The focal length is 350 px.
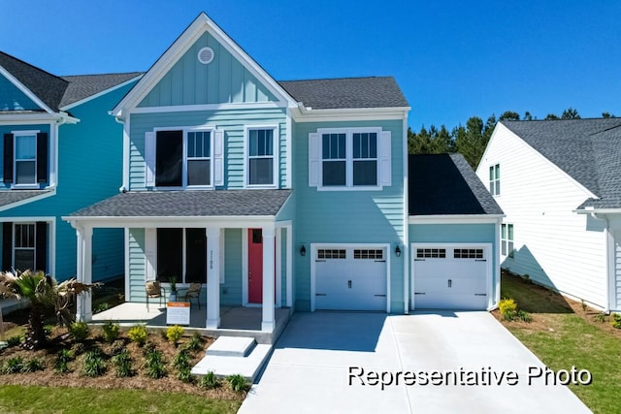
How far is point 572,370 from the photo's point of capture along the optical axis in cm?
691

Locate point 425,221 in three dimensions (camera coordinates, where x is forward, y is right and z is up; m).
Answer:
(11.02, 3.63, -0.46)

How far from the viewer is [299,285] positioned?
37.0 feet

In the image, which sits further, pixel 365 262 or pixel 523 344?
pixel 365 262

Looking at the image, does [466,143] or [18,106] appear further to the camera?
[466,143]

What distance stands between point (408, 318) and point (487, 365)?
3222 mm

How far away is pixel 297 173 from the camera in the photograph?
1134cm

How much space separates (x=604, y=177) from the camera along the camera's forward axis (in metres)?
11.6

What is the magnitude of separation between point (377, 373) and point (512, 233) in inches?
511

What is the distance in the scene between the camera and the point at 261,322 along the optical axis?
912 cm

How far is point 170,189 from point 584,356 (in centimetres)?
1152

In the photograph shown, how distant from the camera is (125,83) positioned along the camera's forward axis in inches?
615

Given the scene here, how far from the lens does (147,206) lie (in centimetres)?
952

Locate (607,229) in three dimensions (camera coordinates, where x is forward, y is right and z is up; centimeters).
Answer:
(1025, 874, -66)

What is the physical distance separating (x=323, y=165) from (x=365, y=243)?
2.86 m

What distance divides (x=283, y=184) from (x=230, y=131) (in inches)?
91.4

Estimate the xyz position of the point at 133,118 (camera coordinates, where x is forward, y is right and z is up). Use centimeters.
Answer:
(1106, -562, 280)

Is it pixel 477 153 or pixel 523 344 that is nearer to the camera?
pixel 523 344

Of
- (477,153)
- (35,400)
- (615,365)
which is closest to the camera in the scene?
(35,400)

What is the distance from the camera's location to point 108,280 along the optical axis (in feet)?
48.3

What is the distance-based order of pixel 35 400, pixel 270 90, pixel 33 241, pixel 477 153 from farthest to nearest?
1. pixel 477 153
2. pixel 33 241
3. pixel 270 90
4. pixel 35 400

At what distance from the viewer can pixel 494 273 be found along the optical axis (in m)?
10.9

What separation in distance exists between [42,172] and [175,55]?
6.71m
